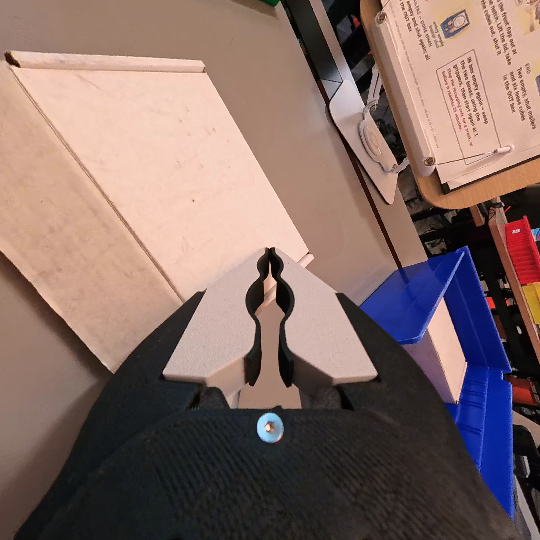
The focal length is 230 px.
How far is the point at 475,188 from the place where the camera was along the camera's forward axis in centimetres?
30.6

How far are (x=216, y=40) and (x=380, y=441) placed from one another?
355 mm

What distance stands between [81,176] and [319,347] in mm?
121

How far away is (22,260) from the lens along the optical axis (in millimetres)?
100

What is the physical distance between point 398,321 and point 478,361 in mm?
303

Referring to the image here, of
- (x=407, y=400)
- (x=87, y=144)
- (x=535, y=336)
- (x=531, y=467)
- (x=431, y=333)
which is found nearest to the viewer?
(x=407, y=400)

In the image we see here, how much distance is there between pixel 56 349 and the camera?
120 mm

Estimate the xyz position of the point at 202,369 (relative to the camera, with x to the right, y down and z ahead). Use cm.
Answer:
(-1.9, 2.9, 6.5)

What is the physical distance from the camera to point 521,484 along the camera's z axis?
2355 millimetres

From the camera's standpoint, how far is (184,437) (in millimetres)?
48

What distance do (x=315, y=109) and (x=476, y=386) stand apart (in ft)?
1.61

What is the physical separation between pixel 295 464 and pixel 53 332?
14.3cm

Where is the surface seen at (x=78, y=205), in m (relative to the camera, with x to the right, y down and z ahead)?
(-0.084, -0.029, 0.100)

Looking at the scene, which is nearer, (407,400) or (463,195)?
(407,400)

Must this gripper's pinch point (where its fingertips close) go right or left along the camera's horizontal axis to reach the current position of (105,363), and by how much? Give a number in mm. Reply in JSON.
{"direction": "left", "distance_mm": 80}

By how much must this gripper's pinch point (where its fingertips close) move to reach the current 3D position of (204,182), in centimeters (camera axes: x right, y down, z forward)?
(-3.9, -3.8, -1.7)

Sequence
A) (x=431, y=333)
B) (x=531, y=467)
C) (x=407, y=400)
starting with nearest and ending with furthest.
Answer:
(x=407, y=400)
(x=431, y=333)
(x=531, y=467)

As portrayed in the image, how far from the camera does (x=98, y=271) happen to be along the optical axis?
0.342 feet

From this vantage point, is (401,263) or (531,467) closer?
(401,263)

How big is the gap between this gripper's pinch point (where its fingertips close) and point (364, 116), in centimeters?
46.5

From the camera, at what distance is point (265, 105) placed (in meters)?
0.28

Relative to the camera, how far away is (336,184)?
342mm

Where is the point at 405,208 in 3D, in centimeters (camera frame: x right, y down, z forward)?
(30.9, -14.1, 51.8)

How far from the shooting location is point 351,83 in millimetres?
468

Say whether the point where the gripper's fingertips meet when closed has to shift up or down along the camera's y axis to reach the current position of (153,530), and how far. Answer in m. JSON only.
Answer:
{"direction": "down", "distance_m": 0.057}

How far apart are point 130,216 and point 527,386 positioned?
605.4cm
